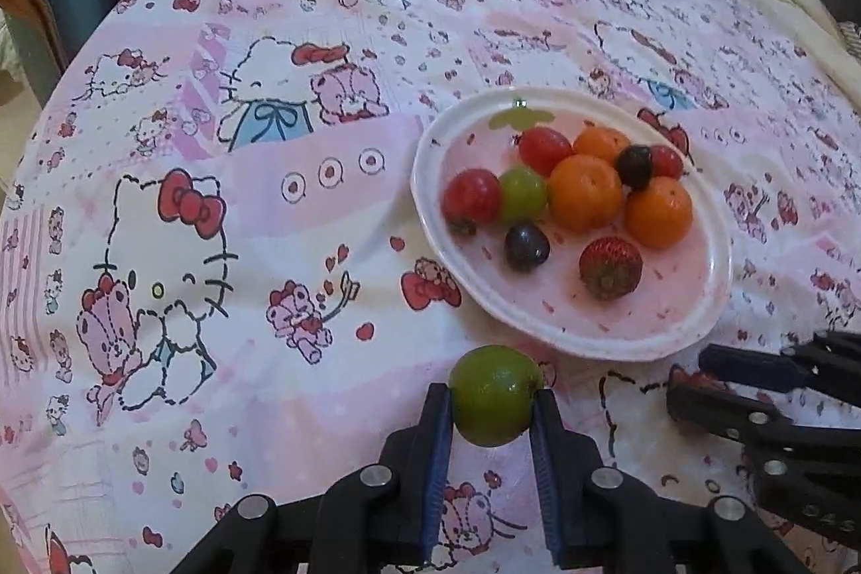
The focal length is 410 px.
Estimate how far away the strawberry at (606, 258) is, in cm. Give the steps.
Real size: about 3.2 cm
Endpoints: (598, 238), (623, 295)
Size in the image = sqrt((623 - 598)^2 + (295 - 238)^2) = 62 px
Depth = focal length * real size / size in the image = 410 * 3.2 / 62 = 21.2 cm
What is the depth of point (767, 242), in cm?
26.9
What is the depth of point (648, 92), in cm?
30.5
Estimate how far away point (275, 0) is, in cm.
26.0
